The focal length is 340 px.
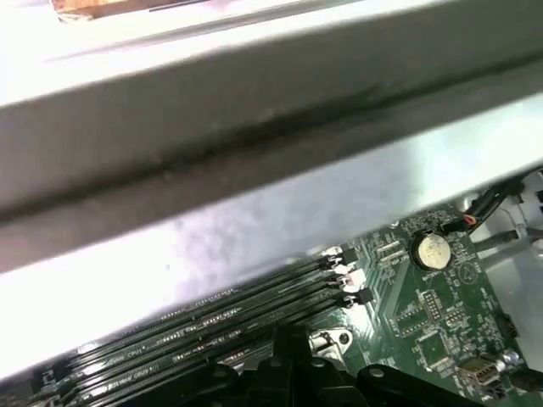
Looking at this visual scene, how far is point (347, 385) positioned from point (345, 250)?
0.284ft

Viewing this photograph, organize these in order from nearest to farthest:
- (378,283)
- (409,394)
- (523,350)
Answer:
(409,394) < (378,283) < (523,350)

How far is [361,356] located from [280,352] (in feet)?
0.271

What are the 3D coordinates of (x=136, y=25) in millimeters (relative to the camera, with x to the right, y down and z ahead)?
(-85, -116, 211)

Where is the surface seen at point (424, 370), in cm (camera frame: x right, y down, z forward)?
(8.4, 8.8, 18.0)

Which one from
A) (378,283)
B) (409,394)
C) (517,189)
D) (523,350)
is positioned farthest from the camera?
(517,189)

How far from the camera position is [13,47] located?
0.645 ft

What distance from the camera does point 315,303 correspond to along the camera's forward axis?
0.573ft

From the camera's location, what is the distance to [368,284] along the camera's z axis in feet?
0.604

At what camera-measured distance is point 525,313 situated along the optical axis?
21.2cm

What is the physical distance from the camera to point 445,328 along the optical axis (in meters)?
0.187

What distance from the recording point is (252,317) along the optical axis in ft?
0.553

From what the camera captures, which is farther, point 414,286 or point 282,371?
point 414,286

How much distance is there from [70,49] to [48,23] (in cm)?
2.1

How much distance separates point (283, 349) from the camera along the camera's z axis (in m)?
0.116

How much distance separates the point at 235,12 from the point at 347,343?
0.714ft

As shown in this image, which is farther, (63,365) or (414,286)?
(414,286)

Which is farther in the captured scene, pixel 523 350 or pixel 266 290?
pixel 523 350

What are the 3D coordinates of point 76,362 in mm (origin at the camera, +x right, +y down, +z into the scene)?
(-88, 70, 151)

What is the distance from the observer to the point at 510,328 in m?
0.190

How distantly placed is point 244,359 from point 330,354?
0.043 m

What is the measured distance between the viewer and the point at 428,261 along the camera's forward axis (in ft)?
0.611
